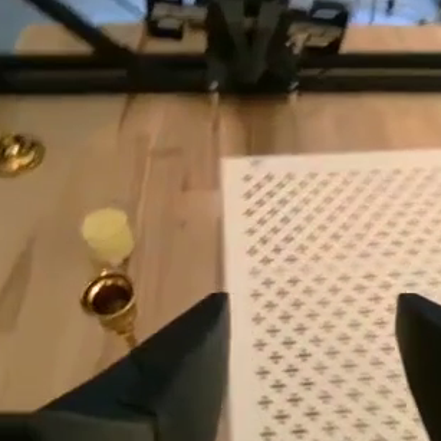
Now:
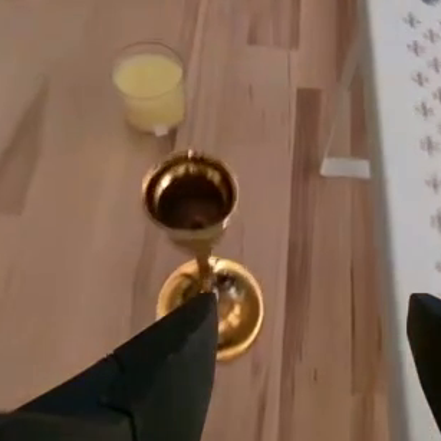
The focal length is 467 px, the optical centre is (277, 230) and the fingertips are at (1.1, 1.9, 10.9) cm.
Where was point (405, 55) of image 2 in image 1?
[241, 200]
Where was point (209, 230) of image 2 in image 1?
[119, 312]
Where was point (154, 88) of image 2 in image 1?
[108, 232]
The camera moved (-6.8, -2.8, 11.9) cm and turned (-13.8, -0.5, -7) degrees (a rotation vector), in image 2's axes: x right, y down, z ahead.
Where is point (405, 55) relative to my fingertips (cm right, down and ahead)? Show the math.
Match in image 1: (241, 200)
Lens distortion: small
With the camera's turn undone = (241, 200) rotated by (13.8, 0.5, 7) degrees = (255, 79)
Disparity in x = 255 − 405 = -150 px
Pixels from centre = 255 − 277 = -22 px
Depth = (focal length × move right − pixels from centre × move ahead) ÷ disparity = (467 × (-6.8) − (-22) × 11.9) ÷ (-150) = (-3175.6 − (-261.8)) ÷ (-150) = -2913.8 ÷ (-150) = 19.4 cm
Right of the camera = (x − centre x) × depth ÷ focal length = (405 − 277) × 19.4 ÷ 467 = 5.3 cm
Down from the camera = (y − centre y) × depth ÷ focal length = (55 − 230) × 19.4 ÷ 467 = -7.3 cm
Offset = (right, down, depth) − fingertips = (5.3, -7.3, 19.4) − (1.1, 1.9, 10.9) = (4.2, -9.2, 8.5) cm
Between the fingers? no
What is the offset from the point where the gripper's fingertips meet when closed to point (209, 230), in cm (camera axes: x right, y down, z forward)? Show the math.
Match in image 1: (119, 312)
Lens distortion: small
With the camera's turn undone = (119, 312) rotated by (13.8, 0.5, 7) degrees = (123, 179)
Disparity in x = 123 − 209 = -86 px
Pixels from centre = 123 − 277 = -154 px
Depth = (focal length × move right − pixels from centre × move ahead) ÷ disparity = (467 × (-6.8) − (-154) × 11.9) ÷ (-86) = (-3175.6 − (-1832.6)) ÷ (-86) = -1343 ÷ (-86) = 15.6 cm
Right of the camera = (x − centre x) × depth ÷ focal length = (209 − 277) × 15.6 ÷ 467 = -2.3 cm
Down from the camera = (y − centre y) × depth ÷ focal length = (230 − 230) × 15.6 ÷ 467 = 0.0 cm
Offset = (right, down, depth) − fingertips = (-2.3, 0.0, 15.6) − (1.1, 1.9, 10.9) = (-3.4, -1.9, 4.7) cm
Between the fingers? no
